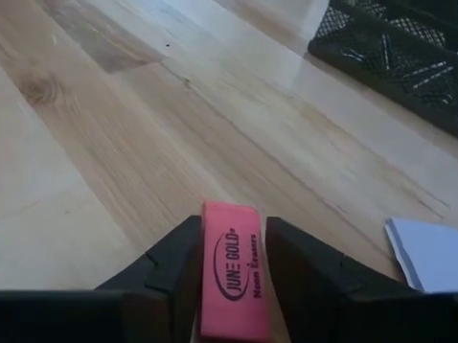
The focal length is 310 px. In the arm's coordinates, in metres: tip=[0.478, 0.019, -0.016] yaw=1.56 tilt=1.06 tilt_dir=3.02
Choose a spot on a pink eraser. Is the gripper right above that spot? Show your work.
Pink eraser: pixel (233, 268)
Where the gripper would land: (235, 226)
Gap right in the image ≈ -0.004 m
Gap up in the image ≈ -0.019 m
Image right, in the arm's axes = (cos(yaw), sin(yaw)) = (cos(1.56), sin(1.56)) = (0.011, 1.000)
Image up, in the arm's axes = (-sin(yaw), cos(yaw)) = (-1.000, 0.011)
Move = gap right * image right + gap up * image up = -0.004 * (0.011, 1.000) + (-0.019) * (-1.000, 0.011) = (0.019, -0.004) m
Goal = tip + move = (0.478, 0.019) + (0.019, -0.004) = (0.497, 0.015) m
Distance to move = sqrt(0.019^2 + (-0.004)^2) = 0.019 m
Lined up (within 0.02 m)? 0.019 < 0.02, so yes
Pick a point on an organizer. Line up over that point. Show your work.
Organizer: pixel (434, 57)
Where the gripper would land: (235, 226)
Gap right in the image ≈ 0.115 m
Gap up in the image ≈ 0.105 m
Image right, in the arm's axes = (cos(yaw), sin(yaw)) = (cos(1.56), sin(1.56)) = (0.011, 1.000)
Image up, in the arm's axes = (-sin(yaw), cos(yaw)) = (-1.000, 0.011)
Move = gap right * image right + gap up * image up = 0.115 * (0.011, 1.000) + 0.105 * (-1.000, 0.011) = (-0.104, 0.116) m
Goal = tip + move = (0.478, 0.019) + (-0.104, 0.116) = (0.374, 0.135) m
Distance to move = sqrt((-0.104)^2 + 0.116^2) = 0.156 m
Lined up already (within 0.02 m)? 0.156 >= 0.02, so no
